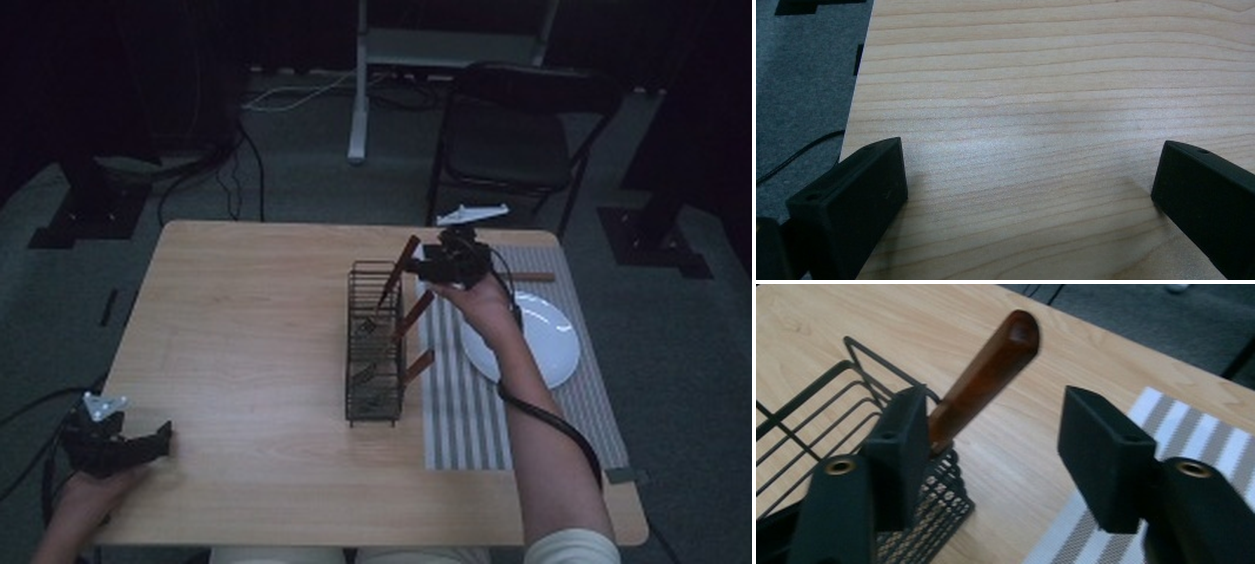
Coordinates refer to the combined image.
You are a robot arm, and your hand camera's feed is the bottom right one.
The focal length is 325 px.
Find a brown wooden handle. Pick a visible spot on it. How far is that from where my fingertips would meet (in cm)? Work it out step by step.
Where the fingertips would meet: at (988, 415), depth ≈ 11.2 cm
Brown wooden handle: at (985, 377), depth ≈ 9.5 cm
Ahead = object depth - fingertip depth = 9.5 - 11.2 = -1.7 cm
Right of the fingertips ≈ -0.2 cm
Down from the fingertips ≈ -1.2 cm
Total distance = √(ahead² + right² + down²) = √((-1.7)² + (-0.2)² + (-1.2)²) = 2.1 cm
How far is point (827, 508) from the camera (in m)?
0.06
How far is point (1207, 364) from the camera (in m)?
1.04
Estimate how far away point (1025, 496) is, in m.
0.25
